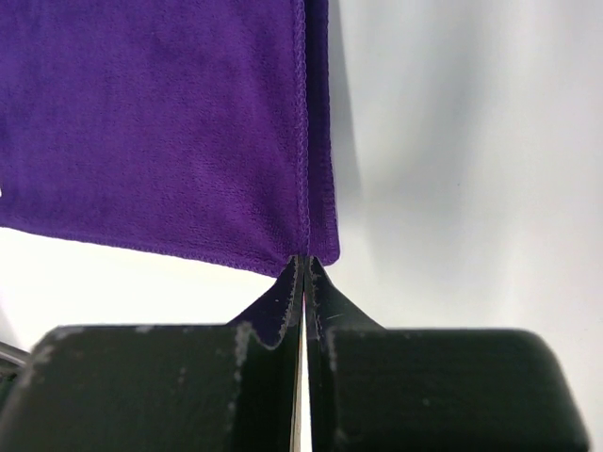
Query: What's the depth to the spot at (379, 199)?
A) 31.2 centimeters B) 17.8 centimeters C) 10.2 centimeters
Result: B) 17.8 centimeters
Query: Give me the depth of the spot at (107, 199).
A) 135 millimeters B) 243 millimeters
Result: B) 243 millimeters
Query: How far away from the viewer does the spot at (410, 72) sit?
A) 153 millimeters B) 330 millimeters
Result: A) 153 millimeters
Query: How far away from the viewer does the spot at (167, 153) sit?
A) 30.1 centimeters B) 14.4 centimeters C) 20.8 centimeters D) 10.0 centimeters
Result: C) 20.8 centimeters
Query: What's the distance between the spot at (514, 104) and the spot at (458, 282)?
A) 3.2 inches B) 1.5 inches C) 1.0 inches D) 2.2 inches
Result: A) 3.2 inches
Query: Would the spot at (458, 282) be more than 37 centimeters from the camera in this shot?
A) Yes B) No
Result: B) No
